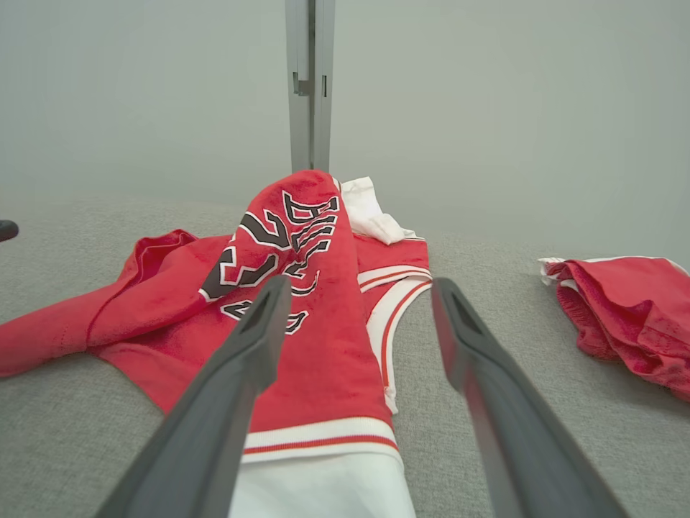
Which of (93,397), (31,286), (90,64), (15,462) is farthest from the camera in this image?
(90,64)

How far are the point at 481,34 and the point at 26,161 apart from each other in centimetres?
99.1

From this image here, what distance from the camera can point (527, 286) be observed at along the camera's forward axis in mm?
338

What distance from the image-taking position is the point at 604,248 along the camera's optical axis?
724mm

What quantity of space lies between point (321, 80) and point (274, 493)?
2.086 ft

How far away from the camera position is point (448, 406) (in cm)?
22.2

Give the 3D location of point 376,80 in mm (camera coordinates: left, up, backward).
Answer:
(-56, 315, -622)

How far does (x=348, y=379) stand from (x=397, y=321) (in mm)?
96

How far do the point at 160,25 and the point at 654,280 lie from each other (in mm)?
800

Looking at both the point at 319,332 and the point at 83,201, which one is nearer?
the point at 319,332

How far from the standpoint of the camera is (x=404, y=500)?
0.513 feet

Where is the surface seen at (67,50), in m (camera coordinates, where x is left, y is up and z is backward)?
(0.532, 0.401, -0.655)

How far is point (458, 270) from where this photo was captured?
354 mm

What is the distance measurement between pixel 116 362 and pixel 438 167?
0.62 meters

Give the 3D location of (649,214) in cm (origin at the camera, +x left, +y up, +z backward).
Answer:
(-60.1, 8.9, -67.9)

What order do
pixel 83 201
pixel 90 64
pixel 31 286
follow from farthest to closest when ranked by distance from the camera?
pixel 90 64 > pixel 83 201 > pixel 31 286

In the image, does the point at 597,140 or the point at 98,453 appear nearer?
the point at 98,453

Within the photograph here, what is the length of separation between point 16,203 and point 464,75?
26.99 inches

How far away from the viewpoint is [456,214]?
2.398 feet

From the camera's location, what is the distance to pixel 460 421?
214mm

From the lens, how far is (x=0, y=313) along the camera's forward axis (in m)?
0.26

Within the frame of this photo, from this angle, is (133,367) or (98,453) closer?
(98,453)

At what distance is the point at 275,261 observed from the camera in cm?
29.3
